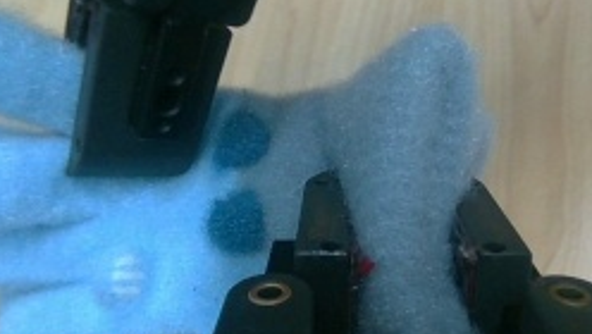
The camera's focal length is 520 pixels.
From the lens, the spot at column 153, row 325 is about 112 millimeters away.
In camera coordinates, the spot at column 566, row 244 has a depth of 191 millimeters.
Out of the spot at column 173, row 256 and the spot at column 449, row 332, the one further from the camera is the spot at column 173, row 256.
The depth of the spot at column 309, row 125 is 105 millimeters.
As the crow flies, the spot at column 566, row 244 to the spot at column 473, row 8 is 124 millimeters.
The distance from the spot at column 285, row 115 to the spot at column 173, row 256 is 43 millimeters.
Checking the spot at column 473, row 8 against the spot at column 285, row 115, the farther from the camera turns out to be the spot at column 473, row 8.
